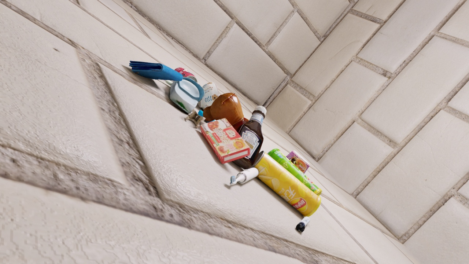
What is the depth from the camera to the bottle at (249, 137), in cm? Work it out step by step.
Opposite edges: (255, 107), (246, 168)
Physical size across the line of sight ~ 17.0 cm
Size in pixels = sqrt((255 - 246)**2 + (168 - 107)**2) = 62 px
Focal length ~ 340 px
Depth = focal length * physical size / size in pixels = 340 * 17.0 / 62 = 93.2 cm
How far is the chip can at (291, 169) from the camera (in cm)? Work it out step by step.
Opposite edges: (271, 150), (321, 192)
Physical size across the line of sight ~ 22.3 cm
Size in pixels = sqrt((321 - 271)**2 + (192 - 150)**2) = 65 px
Depth = focal length * physical size / size in pixels = 340 * 22.3 / 65 = 116.6 cm
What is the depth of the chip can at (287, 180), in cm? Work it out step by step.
Opposite edges: (256, 161), (316, 210)
Physical size across the line of sight ~ 21.6 cm
Size in pixels = sqrt((316 - 256)**2 + (210 - 161)**2) = 77 px
Depth = focal length * physical size / size in pixels = 340 * 21.6 / 77 = 95.4 cm
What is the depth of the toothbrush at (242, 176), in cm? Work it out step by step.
Opposite edges: (229, 184), (257, 169)
Physical size across the line of sight ~ 7.3 cm
Size in pixels = sqrt((257 - 229)**2 + (184 - 169)**2) = 32 px
Depth = focal length * physical size / size in pixels = 340 * 7.3 / 32 = 77.6 cm
